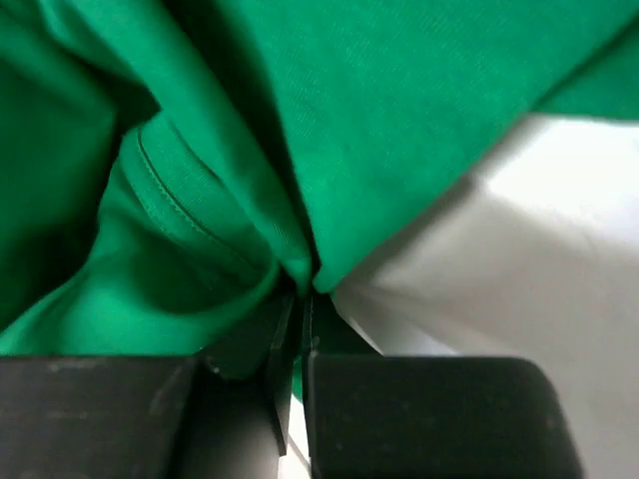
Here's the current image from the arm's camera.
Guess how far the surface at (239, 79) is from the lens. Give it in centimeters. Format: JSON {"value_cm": 11.6}
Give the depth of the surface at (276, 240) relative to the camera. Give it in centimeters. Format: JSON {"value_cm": 11.8}
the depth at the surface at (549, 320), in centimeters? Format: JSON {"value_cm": 7.4}
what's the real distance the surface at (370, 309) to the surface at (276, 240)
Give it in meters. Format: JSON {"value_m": 0.040}
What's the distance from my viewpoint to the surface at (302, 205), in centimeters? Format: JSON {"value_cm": 12.3}
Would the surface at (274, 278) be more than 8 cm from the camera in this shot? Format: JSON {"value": true}
